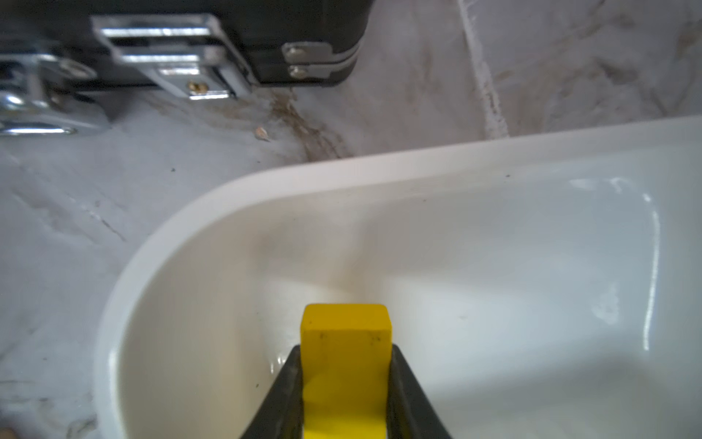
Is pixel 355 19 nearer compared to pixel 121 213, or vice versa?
pixel 355 19

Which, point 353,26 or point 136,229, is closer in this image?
point 353,26

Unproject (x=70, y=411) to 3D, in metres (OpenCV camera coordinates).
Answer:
(-0.133, 0.087, 0.119)

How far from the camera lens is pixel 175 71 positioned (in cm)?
6.2

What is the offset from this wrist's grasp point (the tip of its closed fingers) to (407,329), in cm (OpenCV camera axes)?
(3.1, 0.3, 3.3)

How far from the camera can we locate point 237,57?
2.63 inches

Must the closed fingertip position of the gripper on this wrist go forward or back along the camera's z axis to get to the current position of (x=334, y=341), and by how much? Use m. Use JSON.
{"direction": "back", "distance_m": 0.018}

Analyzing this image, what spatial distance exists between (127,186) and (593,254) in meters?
0.23

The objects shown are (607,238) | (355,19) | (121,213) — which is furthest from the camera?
(607,238)

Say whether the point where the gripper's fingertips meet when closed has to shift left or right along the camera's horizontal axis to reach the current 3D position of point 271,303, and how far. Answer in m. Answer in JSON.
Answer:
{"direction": "left", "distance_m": 0.036}

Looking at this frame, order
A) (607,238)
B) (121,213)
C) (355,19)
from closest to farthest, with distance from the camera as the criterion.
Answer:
1. (355,19)
2. (121,213)
3. (607,238)

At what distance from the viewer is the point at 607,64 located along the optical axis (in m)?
0.12

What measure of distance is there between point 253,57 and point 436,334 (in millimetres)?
139

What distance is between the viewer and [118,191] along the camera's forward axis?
10.6 cm

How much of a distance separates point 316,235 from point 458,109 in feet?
0.29

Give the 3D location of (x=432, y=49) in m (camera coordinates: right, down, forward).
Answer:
(0.039, -0.070, 0.110)

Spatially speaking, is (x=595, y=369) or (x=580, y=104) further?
(x=595, y=369)

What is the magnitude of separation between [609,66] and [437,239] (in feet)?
0.38

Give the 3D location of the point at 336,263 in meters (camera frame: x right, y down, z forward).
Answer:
(-0.005, 0.020, 0.120)

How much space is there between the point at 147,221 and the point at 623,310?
247mm

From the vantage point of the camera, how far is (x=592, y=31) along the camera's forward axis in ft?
0.38

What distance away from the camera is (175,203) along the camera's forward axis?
10.9 cm

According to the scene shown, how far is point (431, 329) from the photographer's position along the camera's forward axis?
130 mm

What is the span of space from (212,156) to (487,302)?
0.15 meters

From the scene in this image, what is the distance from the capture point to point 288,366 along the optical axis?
0.265 feet

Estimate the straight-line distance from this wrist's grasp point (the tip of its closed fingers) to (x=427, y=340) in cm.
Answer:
5.6

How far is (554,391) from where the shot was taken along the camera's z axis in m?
0.14
